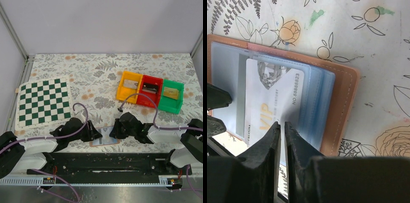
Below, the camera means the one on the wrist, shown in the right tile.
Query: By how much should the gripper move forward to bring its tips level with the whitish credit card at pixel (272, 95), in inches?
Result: 0.9 in
